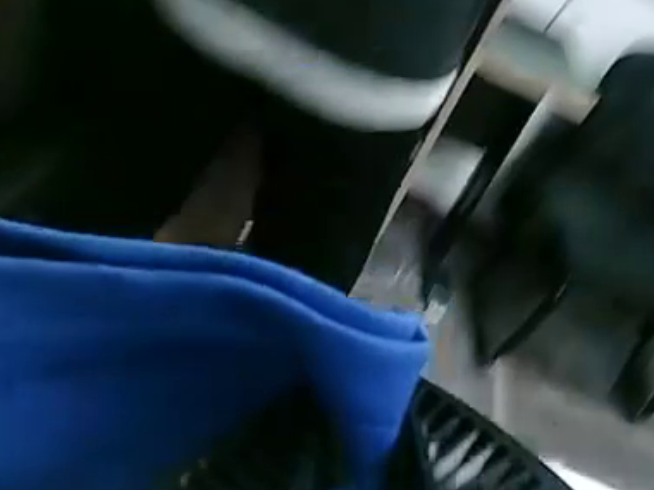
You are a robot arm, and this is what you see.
<question>Who is nearer to the camera, point (388, 418) or point (518, 50)?</question>
<answer>point (388, 418)</answer>
<question>Where along the depth axis is point (148, 162), counting from the camera?</question>
<answer>98.3 cm</answer>
<question>depth from camera for point (336, 14)</question>
<answer>76.7 cm</answer>
<question>how far point (465, 224) from point (148, 162)</question>
<answer>125.1 cm</answer>
<question>For the log: distance between point (425, 394) and point (518, 50)?</question>
<answer>160.6 cm</answer>
<question>Is point (465, 224) nearer the camera than point (572, 437), or is it the reverse?</question>
<answer>point (572, 437)</answer>
